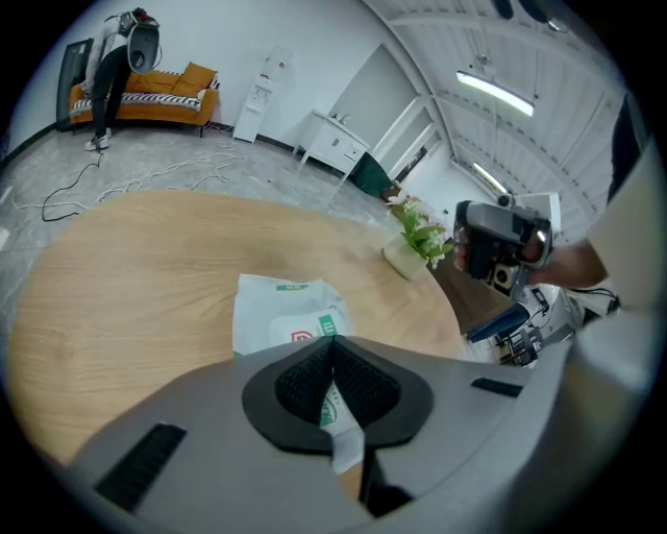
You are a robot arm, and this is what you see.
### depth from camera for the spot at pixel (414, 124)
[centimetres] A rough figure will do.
287 cm.

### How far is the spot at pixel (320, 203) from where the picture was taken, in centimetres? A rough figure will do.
159 cm.

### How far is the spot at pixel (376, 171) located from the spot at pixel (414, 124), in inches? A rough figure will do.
76 in.

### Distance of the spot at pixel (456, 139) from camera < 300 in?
Yes.

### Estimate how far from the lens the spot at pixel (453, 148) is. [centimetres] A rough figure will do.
361 cm.

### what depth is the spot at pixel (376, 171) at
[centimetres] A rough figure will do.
287 cm.

